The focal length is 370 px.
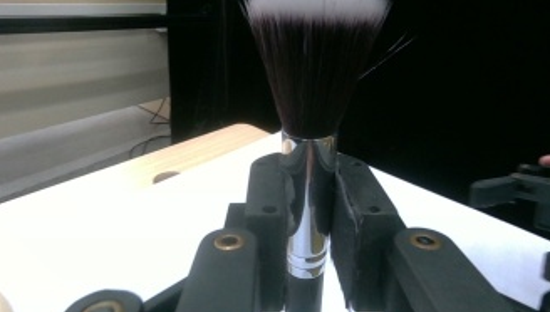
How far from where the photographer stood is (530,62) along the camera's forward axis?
2.936ft

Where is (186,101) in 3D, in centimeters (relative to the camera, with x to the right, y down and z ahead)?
(-35.9, -22.2, 148.5)

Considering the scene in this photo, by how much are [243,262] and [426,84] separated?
1.112 m

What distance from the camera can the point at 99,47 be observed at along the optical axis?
151.0 cm

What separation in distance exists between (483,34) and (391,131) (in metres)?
0.363

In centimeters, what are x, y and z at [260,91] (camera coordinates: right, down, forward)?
(-5.7, -25.6, 145.1)

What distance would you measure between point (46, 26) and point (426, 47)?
1034 mm

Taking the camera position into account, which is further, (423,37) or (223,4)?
(223,4)

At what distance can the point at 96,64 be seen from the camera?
1527 millimetres

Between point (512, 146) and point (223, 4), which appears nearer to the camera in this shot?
point (512, 146)

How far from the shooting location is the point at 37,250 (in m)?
0.342

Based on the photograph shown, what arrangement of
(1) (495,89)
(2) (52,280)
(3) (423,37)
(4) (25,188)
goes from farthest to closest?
1. (4) (25,188)
2. (3) (423,37)
3. (1) (495,89)
4. (2) (52,280)

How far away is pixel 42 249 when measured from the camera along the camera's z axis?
34.5 centimetres

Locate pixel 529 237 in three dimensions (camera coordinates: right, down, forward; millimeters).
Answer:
(336, 108, 478)

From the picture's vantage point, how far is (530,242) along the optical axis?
469 millimetres

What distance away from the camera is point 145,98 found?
1.807m

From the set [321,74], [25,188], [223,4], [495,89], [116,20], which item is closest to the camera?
[321,74]

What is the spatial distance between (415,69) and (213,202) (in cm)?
83.9

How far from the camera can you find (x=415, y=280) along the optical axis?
60 millimetres

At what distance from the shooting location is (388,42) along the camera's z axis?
43.53 inches

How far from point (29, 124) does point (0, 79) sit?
0.652 ft

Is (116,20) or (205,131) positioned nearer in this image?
(116,20)

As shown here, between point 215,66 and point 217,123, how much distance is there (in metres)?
0.262
